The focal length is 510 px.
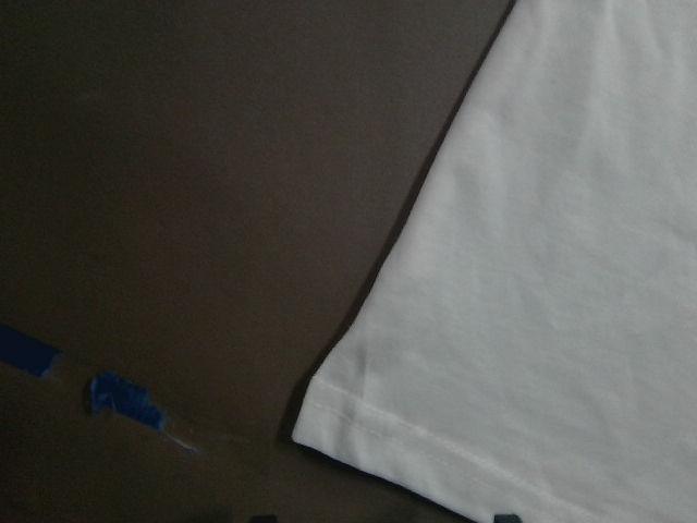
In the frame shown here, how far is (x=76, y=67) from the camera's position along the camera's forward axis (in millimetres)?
153

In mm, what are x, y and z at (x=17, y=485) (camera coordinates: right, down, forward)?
(-103, 69, 156)

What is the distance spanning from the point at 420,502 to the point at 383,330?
2.40 inches

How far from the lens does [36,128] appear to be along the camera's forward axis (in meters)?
0.153

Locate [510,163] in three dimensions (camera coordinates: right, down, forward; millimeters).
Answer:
(54, -34, 171)

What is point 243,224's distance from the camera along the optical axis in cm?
16.2

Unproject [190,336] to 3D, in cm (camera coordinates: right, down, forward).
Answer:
(-5.1, 2.3, 16.2)

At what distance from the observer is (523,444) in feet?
0.577

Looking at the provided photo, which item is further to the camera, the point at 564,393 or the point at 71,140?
the point at 564,393

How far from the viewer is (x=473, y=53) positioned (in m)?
0.169

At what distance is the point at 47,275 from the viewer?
15.5 cm

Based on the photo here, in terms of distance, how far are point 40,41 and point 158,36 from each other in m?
0.035

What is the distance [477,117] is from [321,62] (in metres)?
0.054

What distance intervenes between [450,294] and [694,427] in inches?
4.17

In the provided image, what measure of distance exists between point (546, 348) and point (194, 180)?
131 millimetres

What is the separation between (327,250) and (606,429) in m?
0.118

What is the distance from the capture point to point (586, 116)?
0.568 ft

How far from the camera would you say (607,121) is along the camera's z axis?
0.571ft

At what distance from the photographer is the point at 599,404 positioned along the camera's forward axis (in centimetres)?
18.0
